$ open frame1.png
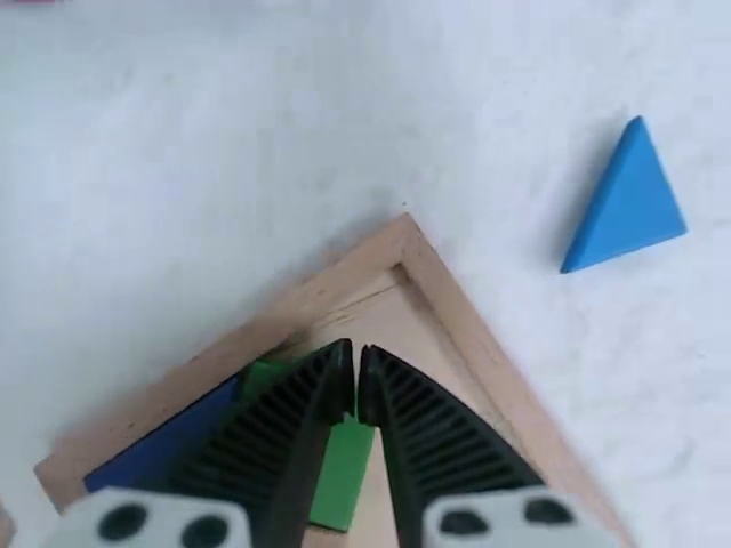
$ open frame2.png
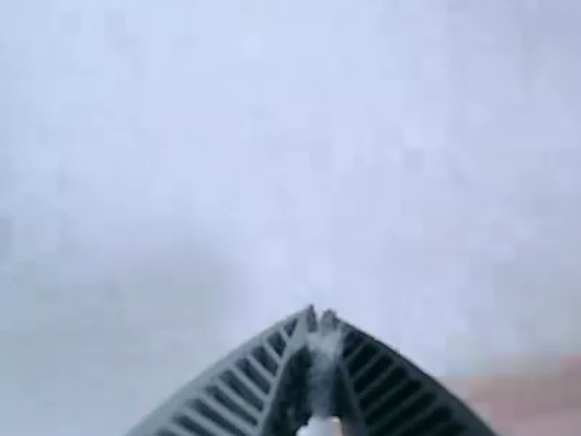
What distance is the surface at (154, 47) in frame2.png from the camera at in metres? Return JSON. {"value_m": 0.170}
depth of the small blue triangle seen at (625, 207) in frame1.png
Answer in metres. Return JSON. {"value_m": 0.136}
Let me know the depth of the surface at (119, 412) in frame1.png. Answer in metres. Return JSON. {"value_m": 0.135}
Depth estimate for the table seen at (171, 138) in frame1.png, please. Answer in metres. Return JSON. {"value_m": 0.141}
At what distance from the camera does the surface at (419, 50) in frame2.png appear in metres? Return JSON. {"value_m": 0.163}
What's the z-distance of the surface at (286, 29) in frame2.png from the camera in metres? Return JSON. {"value_m": 0.167}
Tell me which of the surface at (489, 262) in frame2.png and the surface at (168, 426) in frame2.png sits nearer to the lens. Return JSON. {"value": "surface at (168, 426) in frame2.png"}
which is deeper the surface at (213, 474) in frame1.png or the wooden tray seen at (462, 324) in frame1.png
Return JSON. {"value": "wooden tray seen at (462, 324) in frame1.png"}
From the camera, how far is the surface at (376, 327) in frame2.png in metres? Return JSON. {"value_m": 0.163}
